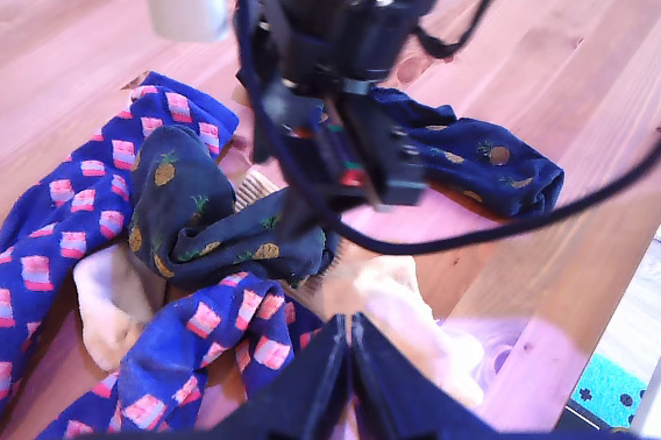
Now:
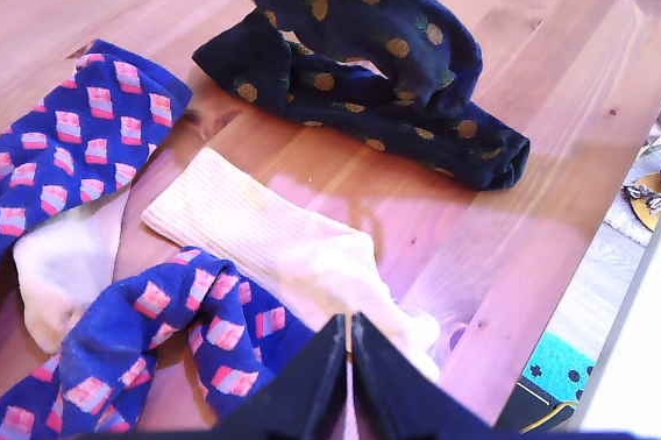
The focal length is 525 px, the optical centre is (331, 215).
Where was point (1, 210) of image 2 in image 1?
[63, 234]
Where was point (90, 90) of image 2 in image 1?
[144, 120]
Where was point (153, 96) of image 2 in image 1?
[202, 124]
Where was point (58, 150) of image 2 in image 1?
[115, 177]
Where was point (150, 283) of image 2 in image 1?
[202, 304]
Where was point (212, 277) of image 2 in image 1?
[259, 298]
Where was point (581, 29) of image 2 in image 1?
[624, 46]
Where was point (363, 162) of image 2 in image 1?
hidden
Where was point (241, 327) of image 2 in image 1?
[287, 347]
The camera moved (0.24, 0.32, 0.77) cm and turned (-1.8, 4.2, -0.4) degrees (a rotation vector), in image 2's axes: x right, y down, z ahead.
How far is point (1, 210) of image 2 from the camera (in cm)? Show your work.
Same point in image 1: (63, 234)
Lens distortion: small
Without the rotation = (63, 234) rotated by (1.8, -4.2, 0.4) degrees = (13, 216)
Shift in x = 13 - 1 = 12 px
Pixels from centre = 13 - 331 = -318 px
Depth = (focal length * move right - pixels from centre * move ahead) / shift = (525 * 0.24 - (-318) * 0.77) / 12 = (126 - (-244.86)) / 12 = 370.86 / 12 = 30.9 cm
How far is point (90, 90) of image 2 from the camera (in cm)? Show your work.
Same point in image 1: (144, 120)
Lens distortion: small
Without the rotation = (144, 120) rotated by (1.8, -4.2, 0.4) degrees = (99, 98)
Shift in x = 99 - 90 = 9 px, too small to triangulate
Depth ~ 36.2 cm
